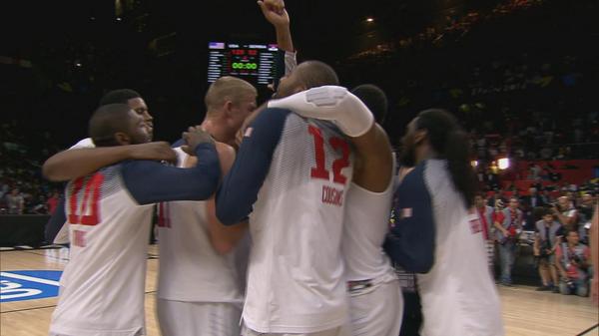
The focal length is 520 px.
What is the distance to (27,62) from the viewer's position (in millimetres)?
16750

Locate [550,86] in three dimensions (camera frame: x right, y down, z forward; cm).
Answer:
(780, -254, 1628)

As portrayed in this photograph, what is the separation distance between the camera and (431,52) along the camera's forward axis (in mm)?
16859

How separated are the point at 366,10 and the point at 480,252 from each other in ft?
48.8

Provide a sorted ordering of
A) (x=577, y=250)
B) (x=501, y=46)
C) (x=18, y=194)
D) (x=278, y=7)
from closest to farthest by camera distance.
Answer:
(x=278, y=7) → (x=577, y=250) → (x=18, y=194) → (x=501, y=46)

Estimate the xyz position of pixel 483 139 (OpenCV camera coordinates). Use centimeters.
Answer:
(585, -92, 1664)

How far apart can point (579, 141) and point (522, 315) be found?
35.9 ft

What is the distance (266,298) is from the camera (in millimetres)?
1464

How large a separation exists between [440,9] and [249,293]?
1733 centimetres

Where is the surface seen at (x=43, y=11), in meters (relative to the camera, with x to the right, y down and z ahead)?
(-7.61, -4.66, 15.56)

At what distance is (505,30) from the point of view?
1559 cm

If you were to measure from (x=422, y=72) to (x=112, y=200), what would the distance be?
662 inches

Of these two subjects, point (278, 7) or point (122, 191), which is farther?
point (278, 7)

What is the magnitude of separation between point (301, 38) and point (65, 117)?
8638mm

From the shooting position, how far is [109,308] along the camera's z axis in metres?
1.63

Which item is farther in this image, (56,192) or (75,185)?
(56,192)

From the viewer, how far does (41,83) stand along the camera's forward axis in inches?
662

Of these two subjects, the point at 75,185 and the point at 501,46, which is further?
the point at 501,46

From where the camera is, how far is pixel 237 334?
5.84 feet

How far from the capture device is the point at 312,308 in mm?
1458

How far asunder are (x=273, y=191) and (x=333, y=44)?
15929 millimetres

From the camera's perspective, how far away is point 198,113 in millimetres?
16078

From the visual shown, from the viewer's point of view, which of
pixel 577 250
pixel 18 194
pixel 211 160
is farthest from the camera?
pixel 18 194
